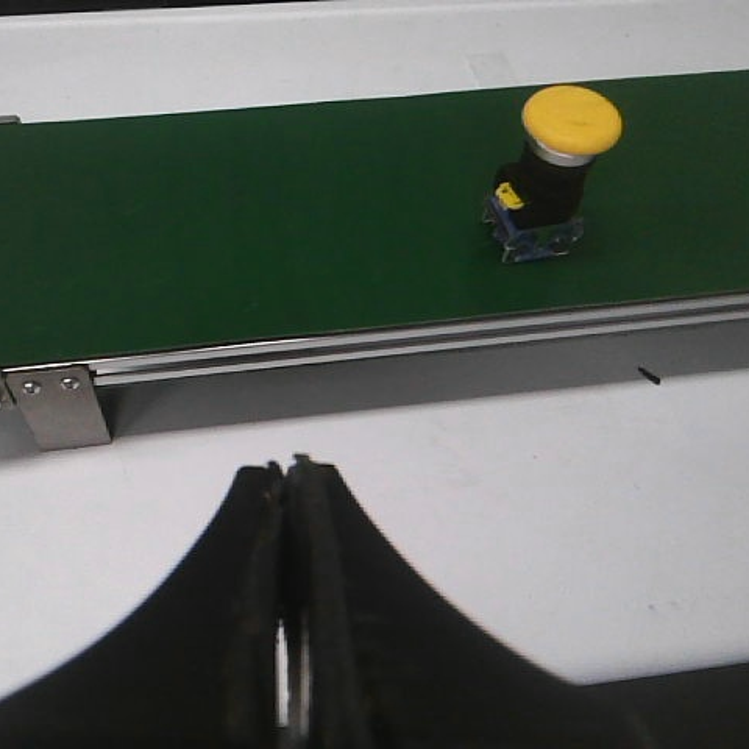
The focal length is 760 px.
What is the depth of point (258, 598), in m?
0.081
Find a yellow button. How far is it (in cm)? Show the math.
Position in the image: (573, 120)
Opposite edges: (523, 120), (620, 120)
Size in pixels = 620 - 523 = 97 px
Actual size: about 3.7 cm
Distance from the camera = focal length * actual size / size in pixels = 760 * 3.7 / 97 = 29.0 cm
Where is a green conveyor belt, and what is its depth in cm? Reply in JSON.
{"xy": [8, 245], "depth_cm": 35.0}
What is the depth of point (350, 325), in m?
0.328
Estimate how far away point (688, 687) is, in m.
0.312
